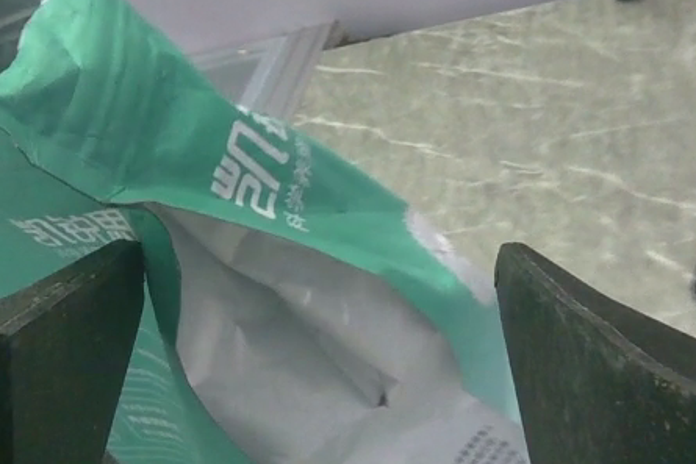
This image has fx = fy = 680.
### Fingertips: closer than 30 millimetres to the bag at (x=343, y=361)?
No

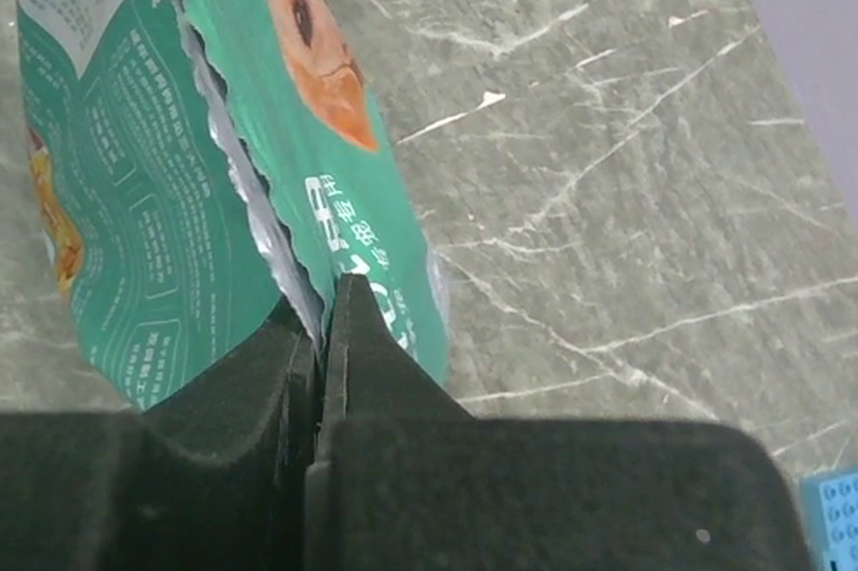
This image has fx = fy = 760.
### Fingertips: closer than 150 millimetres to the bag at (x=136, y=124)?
Yes

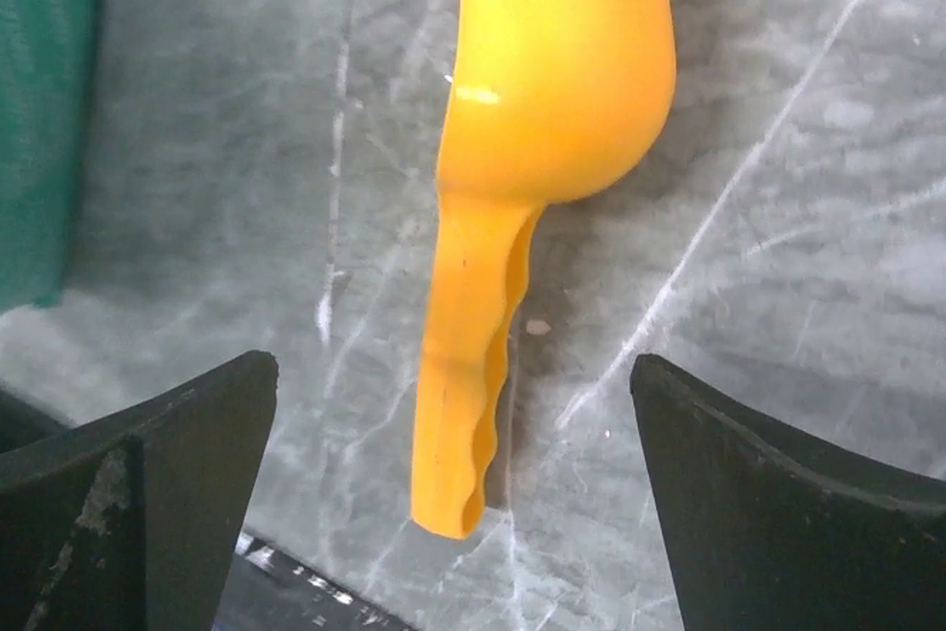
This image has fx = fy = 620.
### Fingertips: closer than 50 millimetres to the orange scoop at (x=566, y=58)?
No

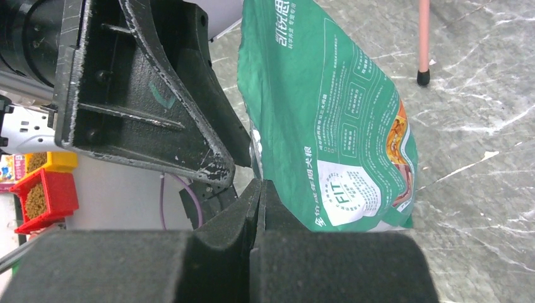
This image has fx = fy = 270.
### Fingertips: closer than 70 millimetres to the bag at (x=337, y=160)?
No

